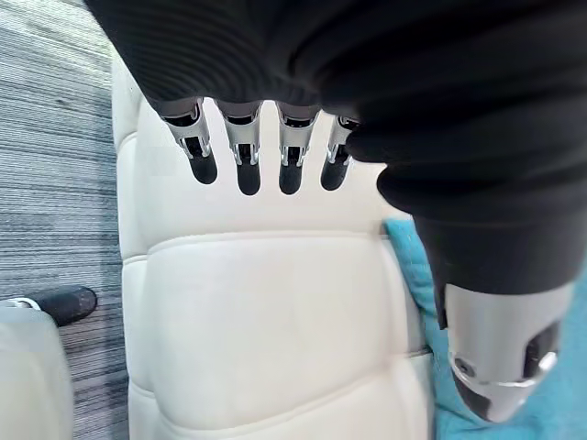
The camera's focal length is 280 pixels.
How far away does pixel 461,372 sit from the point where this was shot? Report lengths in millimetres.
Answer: 71 mm
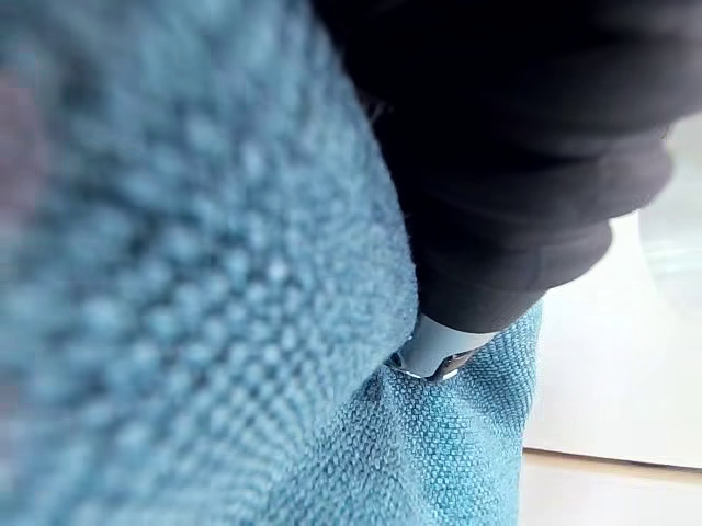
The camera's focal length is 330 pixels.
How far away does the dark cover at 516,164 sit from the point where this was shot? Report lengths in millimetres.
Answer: 58 mm
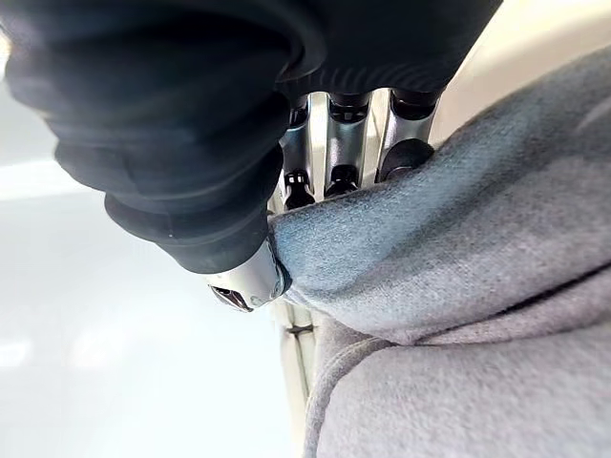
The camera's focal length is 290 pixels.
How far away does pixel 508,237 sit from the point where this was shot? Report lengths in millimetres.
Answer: 75 mm
